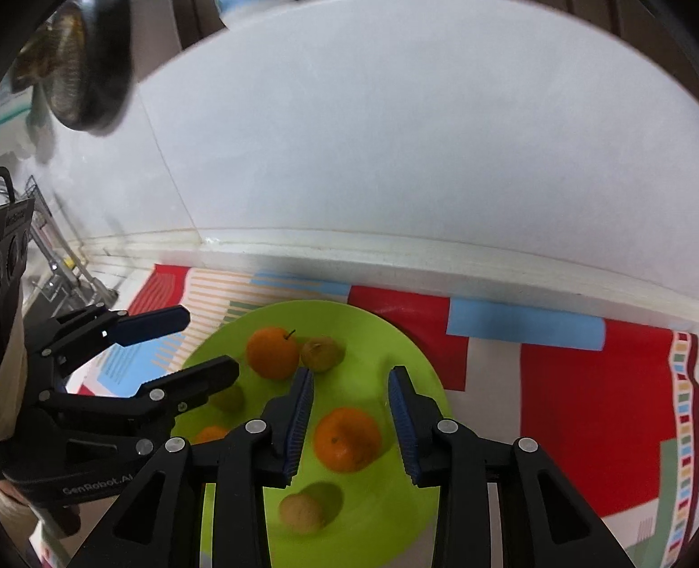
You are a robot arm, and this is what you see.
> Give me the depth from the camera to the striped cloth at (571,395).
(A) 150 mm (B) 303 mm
A
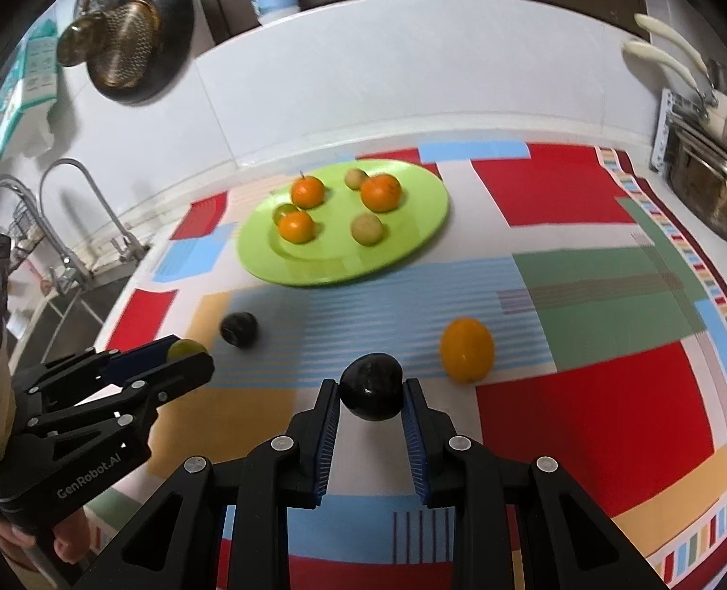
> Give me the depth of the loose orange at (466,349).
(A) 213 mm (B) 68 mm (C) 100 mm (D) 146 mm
D
